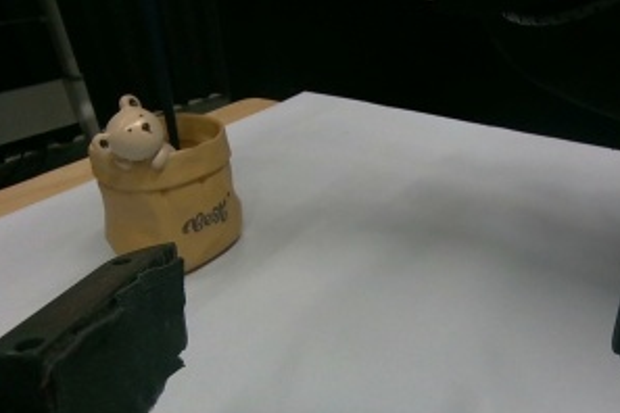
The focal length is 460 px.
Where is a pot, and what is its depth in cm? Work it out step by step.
Pixel: (172, 197)
Edges: (100, 194), (231, 168)
Size in pixels = √((231 - 100)² + (194 - 168)²) = 134 px
True size ≈ 7.5 cm
Distance from the camera = focal length · true size / size in pixels = 460 · 7.5 / 134 = 25.7 cm
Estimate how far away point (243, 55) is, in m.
1.40
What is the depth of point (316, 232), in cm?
32.7
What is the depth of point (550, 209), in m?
0.35
